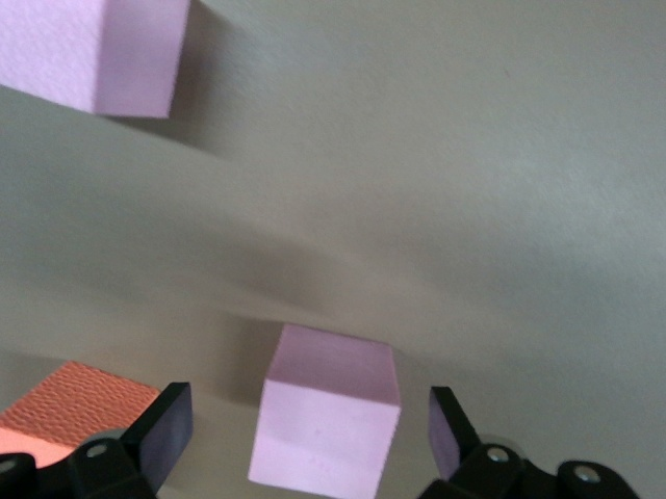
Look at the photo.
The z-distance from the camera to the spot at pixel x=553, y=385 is 24 cm.
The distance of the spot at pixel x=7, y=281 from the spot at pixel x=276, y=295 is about 16 cm.
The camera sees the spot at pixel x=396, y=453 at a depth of 26 cm.
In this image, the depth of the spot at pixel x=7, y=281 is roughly 24 cm.
